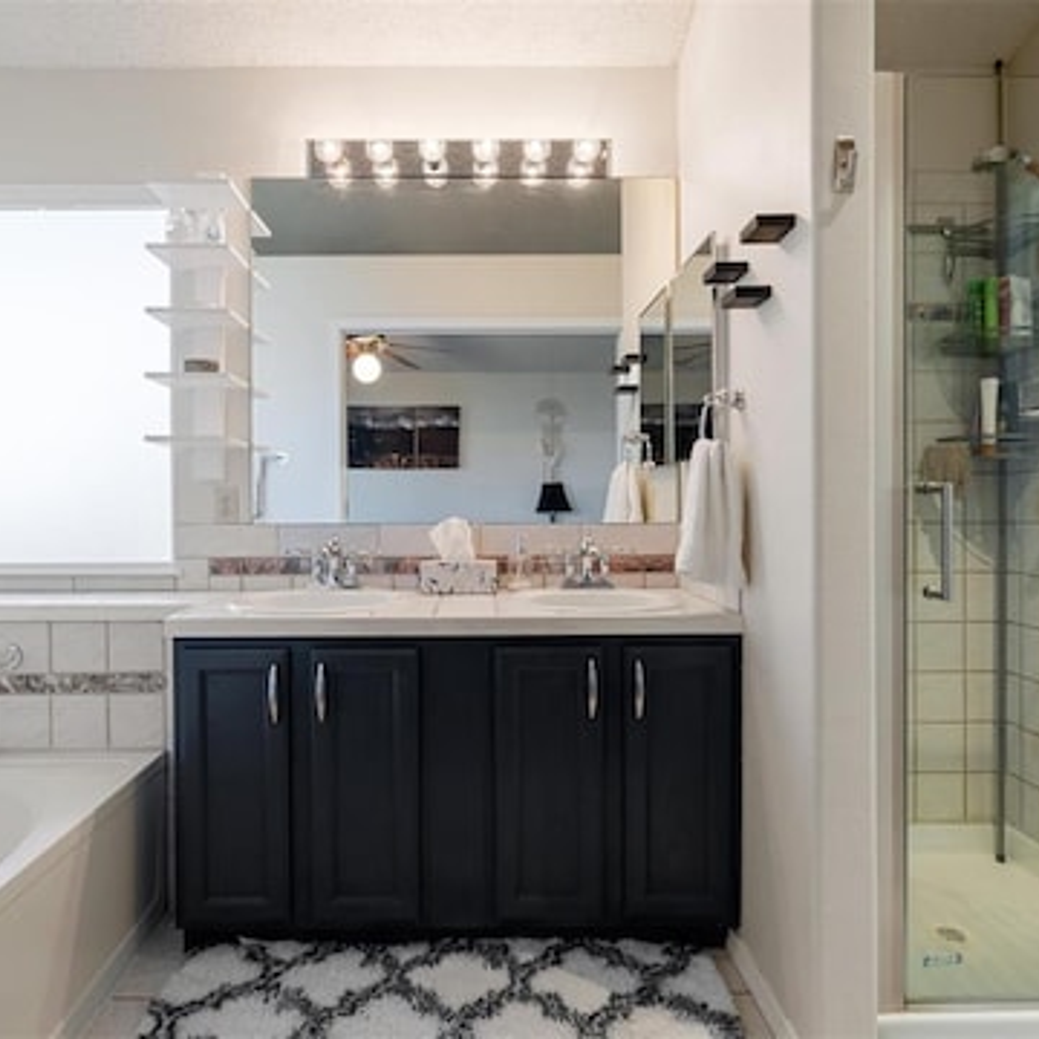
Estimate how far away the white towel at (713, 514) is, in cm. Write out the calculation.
Edge pixels: (711, 438), (711, 586)
Real size ≈ 36.5 cm
Apparent size = 586 − 438 = 148 px
Focal length ≈ 830 px
Depth = focal length × real size / apparent size = 830 × 36.5 / 148 = 204.7 cm
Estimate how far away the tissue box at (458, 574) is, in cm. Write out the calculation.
Edge pixels: (418, 576), (497, 576)
Real size ≈ 24.6 cm
Apparent size = 497 − 418 = 79 px
Depth = focal length × real size / apparent size = 830 × 24.6 / 79 = 258.5 cm
